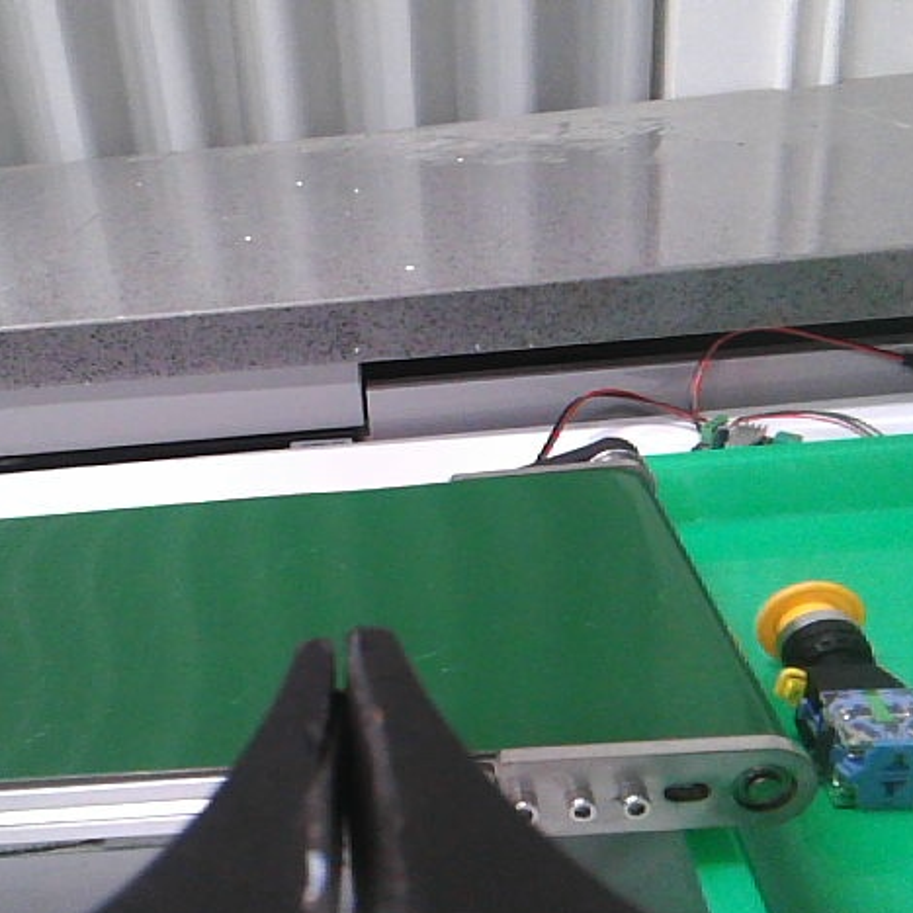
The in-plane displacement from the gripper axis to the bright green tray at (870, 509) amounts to 24.7 cm to the right and 11.7 cm down.
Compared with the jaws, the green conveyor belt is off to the left.
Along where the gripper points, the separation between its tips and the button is 17.4 cm.
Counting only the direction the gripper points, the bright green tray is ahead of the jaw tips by 32.2 cm.
